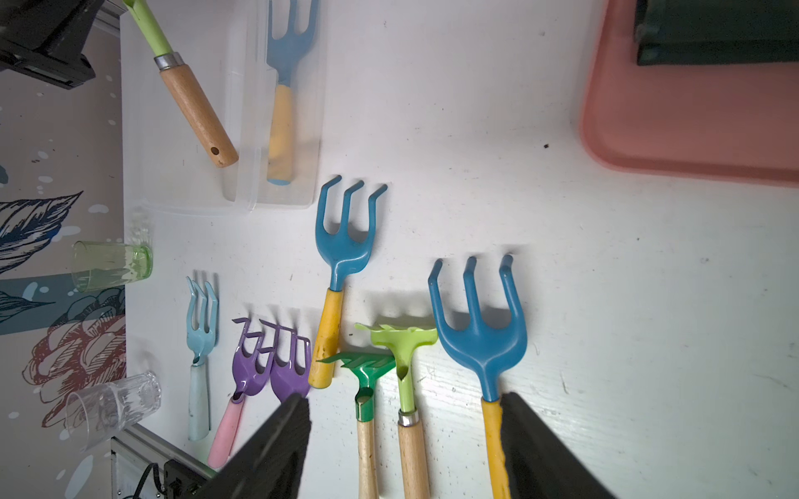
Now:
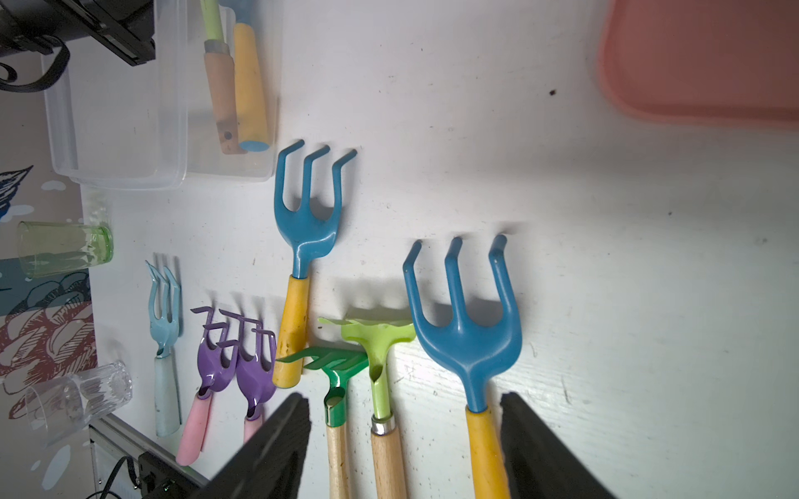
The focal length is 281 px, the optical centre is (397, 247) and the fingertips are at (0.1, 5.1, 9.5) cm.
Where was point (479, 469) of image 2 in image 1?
[493, 452]
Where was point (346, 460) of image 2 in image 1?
[374, 453]
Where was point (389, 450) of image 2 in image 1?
[414, 440]
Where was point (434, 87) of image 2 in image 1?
[453, 138]
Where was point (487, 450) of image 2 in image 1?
[499, 435]
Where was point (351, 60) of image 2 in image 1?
[383, 114]
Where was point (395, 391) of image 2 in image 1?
[418, 389]
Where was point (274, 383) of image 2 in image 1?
[309, 384]
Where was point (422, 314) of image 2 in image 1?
[444, 320]
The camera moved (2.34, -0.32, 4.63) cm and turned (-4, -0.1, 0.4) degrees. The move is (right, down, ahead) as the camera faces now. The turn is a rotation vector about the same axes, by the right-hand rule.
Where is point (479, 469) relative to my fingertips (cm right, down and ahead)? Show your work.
Same point in image 1: (493, 452)
Lens distortion: small
With the camera's turn undone = (493, 452) rotated by (4, 0.1, -0.4) degrees = (490, 423)
Shift in y = 423 - 469 = -46 px
Pixels from centre = 423 - 247 = 176 px
Depth = (focal length · move down - pixels from centre · move ahead) / shift = (281 · (-0.32) - 176 · 4.63) / (-46) = (-89.92 - 814.88) / (-46) = -904.8 / (-46) = 19.7 cm
Right of the camera ≈ 5.7 cm
Down from the camera ≈ 14.6 cm
From the fingertips = (right, down, depth) - fingertips = (5.7, 14.6, 19.7) - (0.1, 5.1, 9.5) = (5.6, 9.5, 10.2) cm
Would the fingertips close on that exact spot? no
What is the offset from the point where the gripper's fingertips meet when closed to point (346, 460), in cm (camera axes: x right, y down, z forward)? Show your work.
Same point in image 1: (374, 453)
Lens distortion: small
With the camera's turn undone = (374, 453) rotated by (4, 0.1, -0.4) degrees = (377, 424)
Shift in y = 424 - 460 = -36 px
Pixels from centre = 424 - 247 = 177 px
Depth = (focal length · move down - pixels from centre · move ahead) / shift = (281 · (-0.32) - 177 · 4.63) / (-36) = (-89.92 - 819.51) / (-36) = -909.43 / (-36) = 25.3 cm
Right of the camera ≈ -4.7 cm
Down from the camera ≈ 17.9 cm
From the fingertips = (right, down, depth) - fingertips = (-4.7, 17.9, 25.3) - (0.1, 5.1, 9.5) = (-4.8, 12.8, 15.8) cm
Would the fingertips close on that exact spot? no
